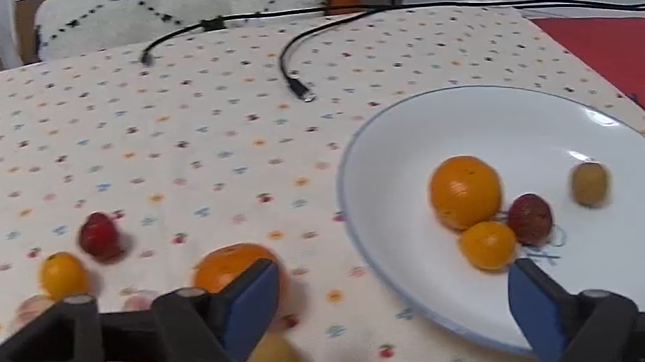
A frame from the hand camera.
[request] In which direction, rightward or leftward from the camera, would a sideways sweep of the red fruit at pixel x=97, y=238 bring it into contact with the small orange fruit at pixel x=465, y=187?
[reply] rightward
[request] Looking at this photo, which side of the small orange fruit at pixel x=465, y=187 holds the red fruit at pixel x=97, y=238, left or right?
[reply] left
[request] Rotating the image by a half turn, which half holds the plate at pixel x=624, y=244, right or left?
[reply] left
